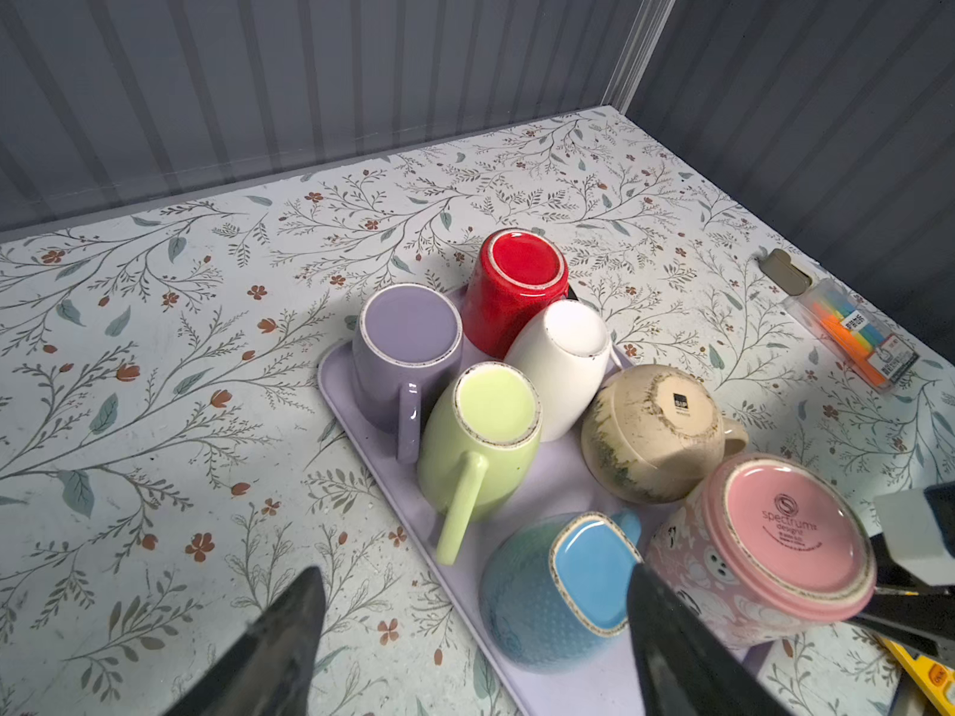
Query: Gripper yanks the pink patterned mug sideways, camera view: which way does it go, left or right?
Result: Left
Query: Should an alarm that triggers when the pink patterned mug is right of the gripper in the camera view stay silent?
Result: No
